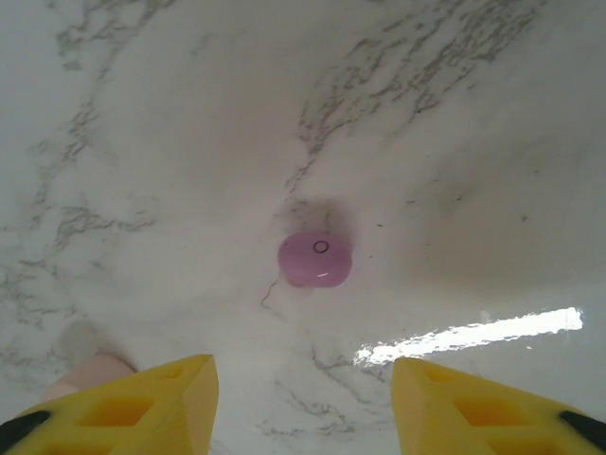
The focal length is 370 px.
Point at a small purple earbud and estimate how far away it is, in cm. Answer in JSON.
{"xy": [314, 260], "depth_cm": 10.1}
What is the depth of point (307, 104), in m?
0.10
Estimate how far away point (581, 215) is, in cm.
8.3
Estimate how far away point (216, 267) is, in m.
0.13
